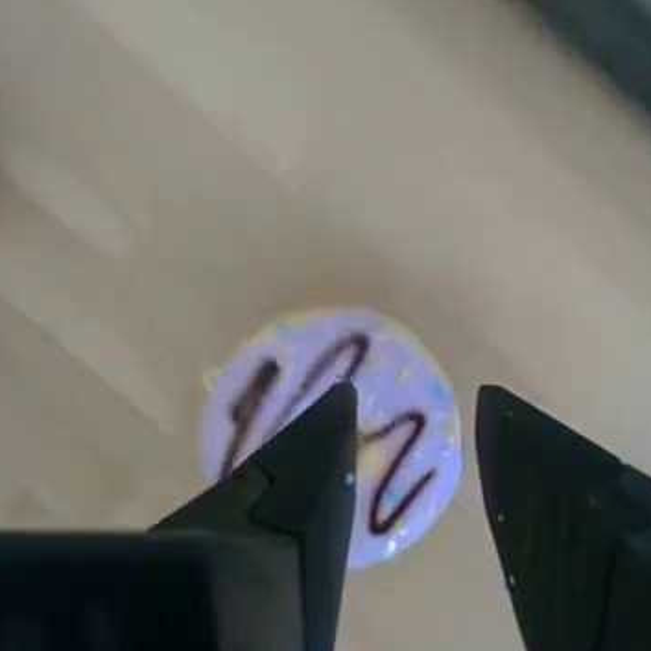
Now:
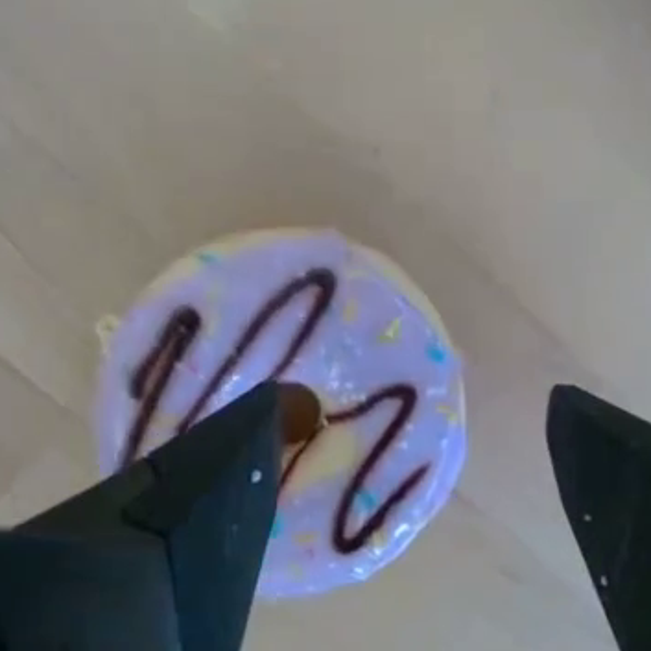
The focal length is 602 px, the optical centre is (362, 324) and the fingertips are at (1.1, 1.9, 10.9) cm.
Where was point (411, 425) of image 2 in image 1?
[421, 441]
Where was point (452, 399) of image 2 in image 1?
[451, 423]
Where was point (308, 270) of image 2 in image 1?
[351, 333]
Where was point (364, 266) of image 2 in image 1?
[388, 331]
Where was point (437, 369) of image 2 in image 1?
[439, 401]
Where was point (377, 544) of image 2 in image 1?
[399, 529]
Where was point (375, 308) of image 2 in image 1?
[395, 359]
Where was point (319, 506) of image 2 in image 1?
[359, 500]
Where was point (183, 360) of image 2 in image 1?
[267, 395]
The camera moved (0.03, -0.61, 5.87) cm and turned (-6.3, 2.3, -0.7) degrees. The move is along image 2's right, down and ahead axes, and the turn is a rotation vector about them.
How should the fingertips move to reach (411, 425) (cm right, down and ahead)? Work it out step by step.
Match in image 1: (421, 441)
Lens distortion: small
With the camera's turn undone = (421, 441) rotated by (6.3, -2.3, 0.7) degrees = (395, 374)
Parallax in y = 374 - 425 = -51 px
Pixels from centre = 374 - 324 = 50 px
Depth = (focal length · move down - pixels from centre · move ahead) / parallax = (602 · (-0.61) - 50 · 5.87) / (-51) = (-367.22 - 293.5) / (-51) = -660.72 / (-51) = 13.0 cm
Right of the camera = (x - centre x) · depth / focal length = (411 - 362) · 13.0 / 602 = 1.1 cm
Down from the camera = (y - centre y) · depth / focal length = (425 - 324) · 13.0 / 602 = 2.2 cm
Offset = (right, down, depth) - fingertips = (1.1, 2.2, 13.0) - (1.1, 1.9, 10.9) = (0.0, 0.3, 2.1) cm
Between the fingers? no
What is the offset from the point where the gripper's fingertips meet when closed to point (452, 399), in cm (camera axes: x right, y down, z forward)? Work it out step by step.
Match in image 1: (451, 423)
Lens distortion: small
With the camera's turn undone = (451, 423) rotated by (6.3, -2.3, 0.7) degrees = (425, 357)
Parallax in y = 357 - 399 = -42 px
Pixels from centre = 357 - 324 = 33 px
Depth = (focal length · move down - pixels from centre · move ahead) / parallax = (602 · (-0.61) - 33 · 5.87) / (-42) = (-367.22 - 193.71) / (-42) = -560.93 / (-42) = 13.4 cm
Right of the camera = (x - centre x) · depth / focal length = (452 - 362) · 13.4 / 602 = 2.0 cm
Down from the camera = (y - centre y) · depth / focal length = (399 - 324) · 13.4 / 602 = 1.7 cm
Offset = (right, down, depth) - fingertips = (2.0, 1.7, 13.4) - (1.1, 1.9, 10.9) = (0.9, -0.2, 2.5) cm
Between the fingers? no
